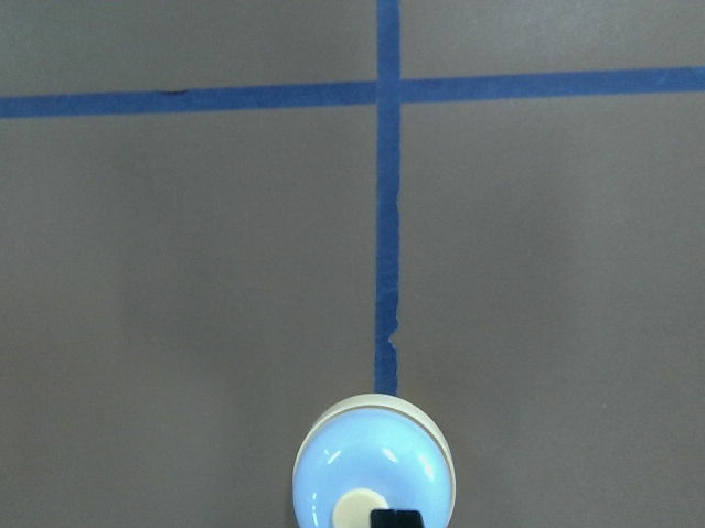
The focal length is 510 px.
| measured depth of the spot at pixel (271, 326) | 241 mm |
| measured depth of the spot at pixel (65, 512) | 252 mm |
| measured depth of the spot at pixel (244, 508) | 241 mm |
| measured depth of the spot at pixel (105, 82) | 252 mm |
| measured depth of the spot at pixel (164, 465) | 246 mm |
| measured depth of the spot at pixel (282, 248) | 241 mm |
